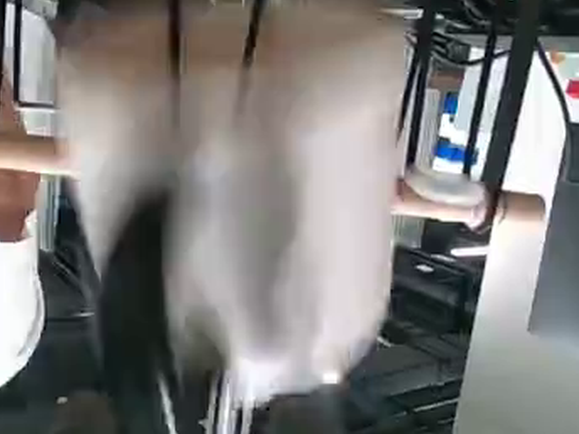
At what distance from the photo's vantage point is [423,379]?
5985mm

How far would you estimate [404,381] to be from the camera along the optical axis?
587.1 cm

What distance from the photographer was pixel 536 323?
0.987 m

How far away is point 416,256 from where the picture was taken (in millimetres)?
7424

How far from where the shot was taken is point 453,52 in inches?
28.59

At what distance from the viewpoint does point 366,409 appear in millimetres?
5267

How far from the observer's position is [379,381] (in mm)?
5772

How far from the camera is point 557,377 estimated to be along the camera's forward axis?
4.442m

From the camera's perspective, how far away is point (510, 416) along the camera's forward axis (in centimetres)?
465.2
